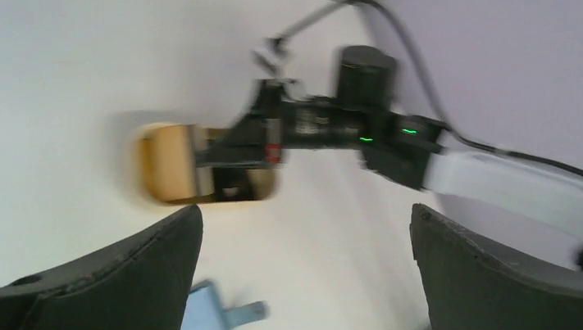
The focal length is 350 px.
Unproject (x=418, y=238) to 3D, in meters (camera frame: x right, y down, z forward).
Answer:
(0.050, 0.029, 0.136)

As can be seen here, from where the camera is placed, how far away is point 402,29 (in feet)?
2.722

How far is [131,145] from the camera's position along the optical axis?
424 mm

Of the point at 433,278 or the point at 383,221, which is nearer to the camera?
the point at 433,278

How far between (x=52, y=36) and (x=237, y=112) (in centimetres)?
23.6

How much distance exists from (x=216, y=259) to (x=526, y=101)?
654 mm

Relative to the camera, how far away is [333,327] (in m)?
0.512

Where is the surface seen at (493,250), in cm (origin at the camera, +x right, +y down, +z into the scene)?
(5.4, 2.3, 9.1)

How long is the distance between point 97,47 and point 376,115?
0.346m

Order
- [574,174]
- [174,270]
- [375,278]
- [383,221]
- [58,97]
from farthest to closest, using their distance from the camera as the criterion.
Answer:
[383,221]
[375,278]
[58,97]
[574,174]
[174,270]

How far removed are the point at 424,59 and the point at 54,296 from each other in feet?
2.840

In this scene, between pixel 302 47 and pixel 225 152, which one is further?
pixel 302 47

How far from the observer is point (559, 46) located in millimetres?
620

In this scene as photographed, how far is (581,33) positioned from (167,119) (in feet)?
2.318

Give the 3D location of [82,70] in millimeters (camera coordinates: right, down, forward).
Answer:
(-243, -110, 421)

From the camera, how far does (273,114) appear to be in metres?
0.398

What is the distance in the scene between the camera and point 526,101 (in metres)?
0.674

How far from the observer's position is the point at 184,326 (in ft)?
1.259

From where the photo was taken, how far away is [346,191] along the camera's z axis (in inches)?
24.63

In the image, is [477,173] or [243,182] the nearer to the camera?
[477,173]

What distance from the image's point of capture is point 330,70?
714mm

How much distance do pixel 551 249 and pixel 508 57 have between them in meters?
0.402

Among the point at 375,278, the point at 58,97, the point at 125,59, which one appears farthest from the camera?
the point at 375,278
